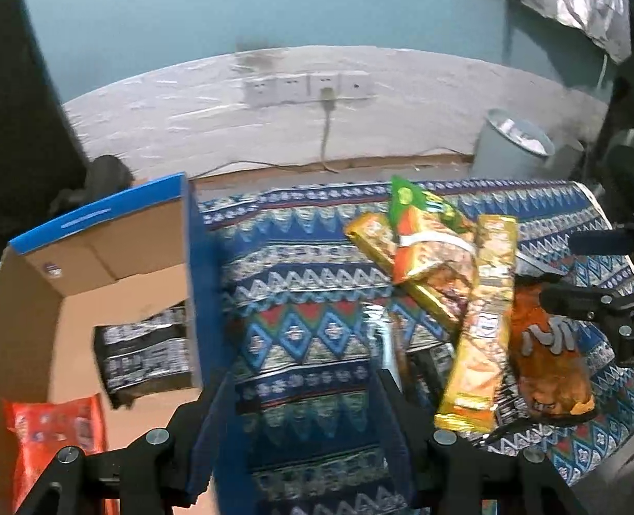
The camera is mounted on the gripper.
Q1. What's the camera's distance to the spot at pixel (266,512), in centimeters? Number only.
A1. 17.5

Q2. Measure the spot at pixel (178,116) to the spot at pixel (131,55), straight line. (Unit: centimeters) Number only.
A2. 22.5

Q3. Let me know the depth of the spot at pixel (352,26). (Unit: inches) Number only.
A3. 24.8

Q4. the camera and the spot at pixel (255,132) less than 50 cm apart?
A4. no

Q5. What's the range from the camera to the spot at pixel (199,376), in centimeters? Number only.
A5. 14.1

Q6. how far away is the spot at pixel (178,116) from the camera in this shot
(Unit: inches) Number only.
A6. 28.7

